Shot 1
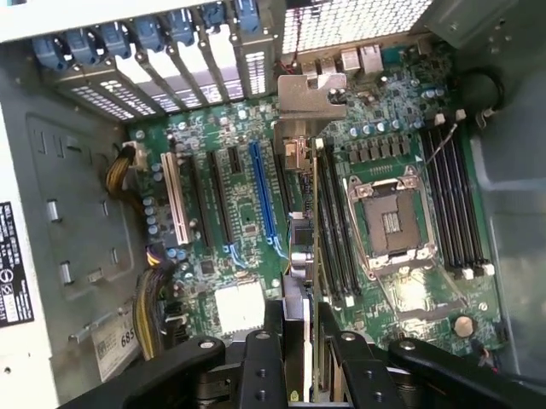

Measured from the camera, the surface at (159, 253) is 32.0 cm away.
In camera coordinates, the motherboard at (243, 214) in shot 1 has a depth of 32.4 cm.
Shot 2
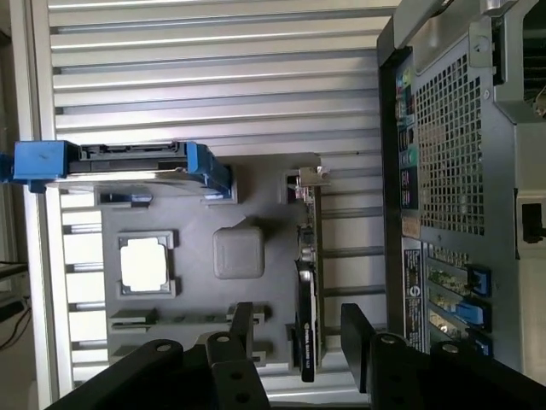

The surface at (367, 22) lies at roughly 33.0 cm from the camera.
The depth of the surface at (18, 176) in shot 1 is 17.8 cm.
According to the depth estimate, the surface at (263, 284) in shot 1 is 32.4 cm from the camera.
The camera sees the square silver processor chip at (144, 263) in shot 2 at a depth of 31.8 cm.
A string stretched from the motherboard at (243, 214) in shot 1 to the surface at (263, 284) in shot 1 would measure 7.0 cm.
